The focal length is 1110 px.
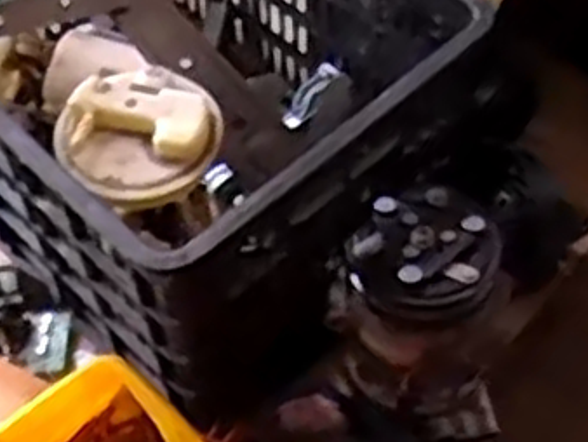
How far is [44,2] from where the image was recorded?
2.845 ft

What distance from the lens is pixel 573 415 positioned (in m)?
0.965

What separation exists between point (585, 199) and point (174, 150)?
50.0 centimetres

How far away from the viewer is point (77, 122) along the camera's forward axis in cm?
82.5

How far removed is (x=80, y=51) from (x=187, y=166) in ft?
0.994

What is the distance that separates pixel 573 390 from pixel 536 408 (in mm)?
37

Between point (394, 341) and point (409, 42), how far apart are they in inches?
10.60

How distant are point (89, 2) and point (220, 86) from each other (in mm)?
129

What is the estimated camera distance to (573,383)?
3.181ft

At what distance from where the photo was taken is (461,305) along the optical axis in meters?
0.808

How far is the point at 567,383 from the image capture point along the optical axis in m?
0.971

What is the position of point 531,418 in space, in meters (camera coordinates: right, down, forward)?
(0.210, 0.174, 0.985)

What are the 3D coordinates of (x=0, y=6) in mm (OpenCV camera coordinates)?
(-222, -163, 835)

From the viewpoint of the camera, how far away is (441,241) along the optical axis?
32.27 inches

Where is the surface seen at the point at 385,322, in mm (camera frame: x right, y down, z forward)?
(69, 76, 839)

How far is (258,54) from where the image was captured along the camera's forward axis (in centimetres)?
116.4

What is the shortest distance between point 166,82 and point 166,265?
0.596ft

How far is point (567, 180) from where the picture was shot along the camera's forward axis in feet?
3.689
